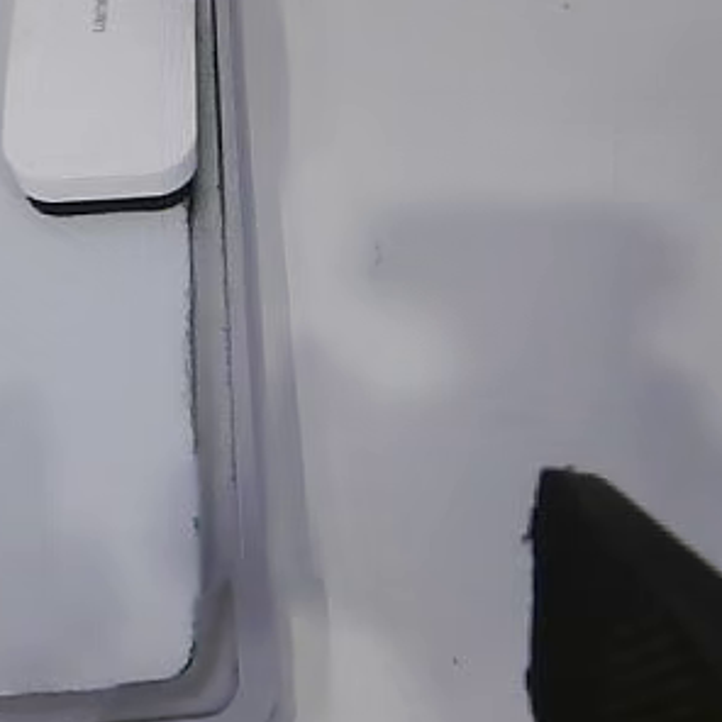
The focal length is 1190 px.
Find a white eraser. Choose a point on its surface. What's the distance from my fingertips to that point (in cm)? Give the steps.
Where the fingertips would meet: at (230, 550), depth: about 12.1 cm
White eraser: at (98, 98), depth: about 38.1 cm
Ahead = object depth - fingertip depth = 38.1 - 12.1 = 26.0 cm
Right of the fingertips: about -4.5 cm
Down from the fingertips: about -8.9 cm
Distance = sqrt(ahead^2 + right^2 + down^2) = sqrt(26.0^2 + (-4.5)^2 + (-8.9)^2) = 27.8 cm
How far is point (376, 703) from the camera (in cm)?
30.0
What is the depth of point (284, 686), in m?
0.29
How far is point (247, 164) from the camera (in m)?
0.41
